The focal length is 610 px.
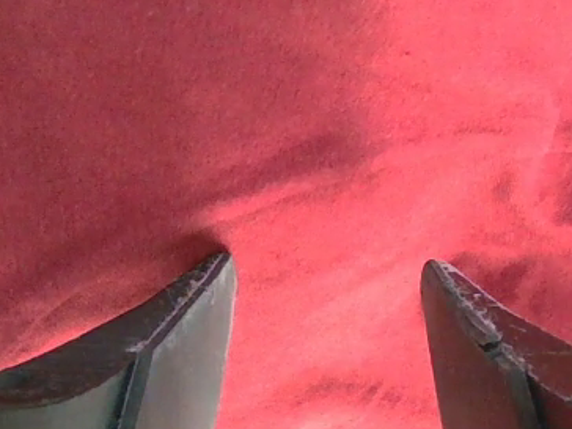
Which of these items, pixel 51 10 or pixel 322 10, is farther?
pixel 322 10

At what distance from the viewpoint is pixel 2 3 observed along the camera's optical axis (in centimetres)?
9.1

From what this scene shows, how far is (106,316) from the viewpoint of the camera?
141mm

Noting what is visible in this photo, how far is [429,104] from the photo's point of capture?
0.472 ft

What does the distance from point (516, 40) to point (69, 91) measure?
104mm

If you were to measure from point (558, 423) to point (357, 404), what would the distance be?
17.1cm

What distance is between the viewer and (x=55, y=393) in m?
0.069

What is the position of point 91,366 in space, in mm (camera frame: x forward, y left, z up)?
(84, 25, -20)

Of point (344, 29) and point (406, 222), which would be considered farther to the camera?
point (406, 222)

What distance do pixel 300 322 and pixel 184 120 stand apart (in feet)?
0.276

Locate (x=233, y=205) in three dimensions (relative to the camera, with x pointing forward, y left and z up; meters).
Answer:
(0.136, 0.011, 0.002)

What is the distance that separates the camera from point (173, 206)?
0.420 feet

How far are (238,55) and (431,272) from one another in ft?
0.227

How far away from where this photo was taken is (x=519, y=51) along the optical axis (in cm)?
14.8

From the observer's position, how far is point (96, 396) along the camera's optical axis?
2.78 inches

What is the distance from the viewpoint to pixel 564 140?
7.21 inches

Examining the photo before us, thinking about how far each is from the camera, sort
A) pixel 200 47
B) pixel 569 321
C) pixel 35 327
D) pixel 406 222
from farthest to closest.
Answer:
pixel 569 321, pixel 406 222, pixel 35 327, pixel 200 47

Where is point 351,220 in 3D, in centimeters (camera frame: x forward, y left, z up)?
(16.1, -1.7, -0.2)

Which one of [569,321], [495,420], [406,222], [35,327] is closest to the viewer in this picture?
[495,420]

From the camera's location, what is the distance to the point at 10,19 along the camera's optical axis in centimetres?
9.3

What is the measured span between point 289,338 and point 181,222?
66 millimetres

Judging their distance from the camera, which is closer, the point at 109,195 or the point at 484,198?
the point at 109,195

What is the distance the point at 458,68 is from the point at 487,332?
0.070 meters
